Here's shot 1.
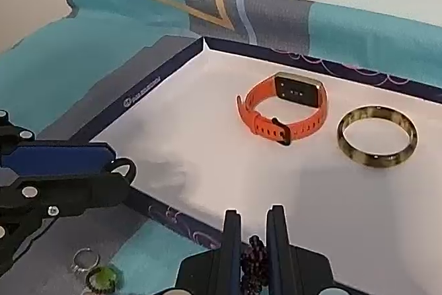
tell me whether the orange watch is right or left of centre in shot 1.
right

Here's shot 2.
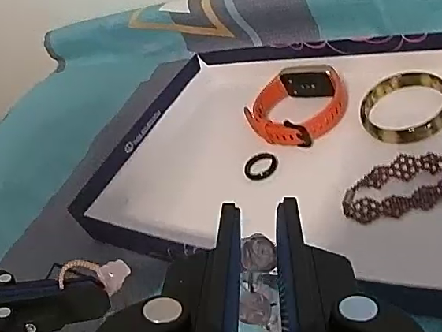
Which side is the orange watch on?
right

